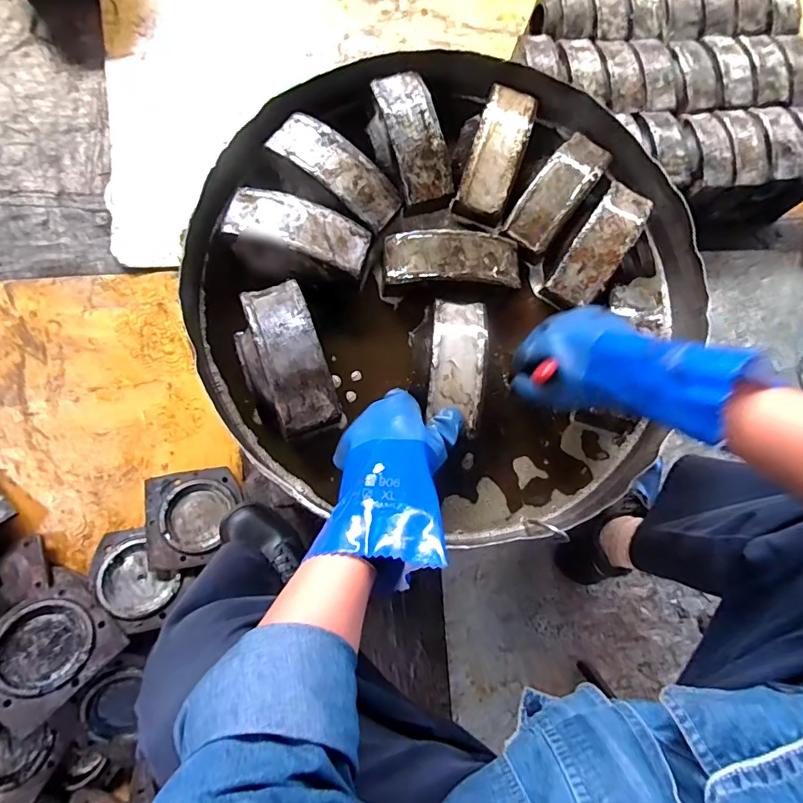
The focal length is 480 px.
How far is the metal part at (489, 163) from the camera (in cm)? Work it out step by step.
Edges: (517, 91), (473, 219)
Real size ≈ 16.7 cm
Apparent size = √((517 − 473)² + (219 − 91)²) = 135 px
Depth = focal length × real size ÷ apparent size = 480 × 16.7 ÷ 135 = 59.4 cm
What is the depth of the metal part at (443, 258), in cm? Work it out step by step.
Edges: (382, 256), (517, 261)
Real size ≈ 15.7 cm
Apparent size = √((517 − 382)² + (261 − 256)²) = 135 px
Depth = focal length × real size ÷ apparent size = 480 × 15.7 ÷ 135 = 55.8 cm
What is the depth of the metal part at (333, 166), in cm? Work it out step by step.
Edges: (283, 124), (396, 214)
Real size ≈ 16.8 cm
Apparent size = √((396 − 283)² + (214 − 124)²) = 144 px
Depth = focal length × real size ÷ apparent size = 480 × 16.8 ÷ 144 = 56.0 cm
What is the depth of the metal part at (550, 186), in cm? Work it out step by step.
Edges: (593, 143), (518, 243)
Real size ≈ 15.1 cm
Apparent size = √((593 − 518)² + (243 − 143)²) = 125 px
Depth = focal length × real size ÷ apparent size = 480 × 15.1 ÷ 125 = 58.0 cm
